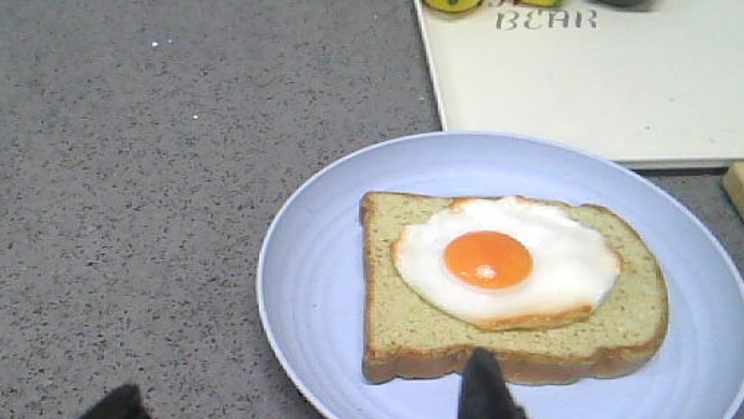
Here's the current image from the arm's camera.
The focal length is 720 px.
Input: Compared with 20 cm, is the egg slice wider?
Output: no
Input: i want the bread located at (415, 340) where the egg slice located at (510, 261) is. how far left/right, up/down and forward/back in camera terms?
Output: 4.7 cm right, 3.6 cm up and 1.5 cm forward
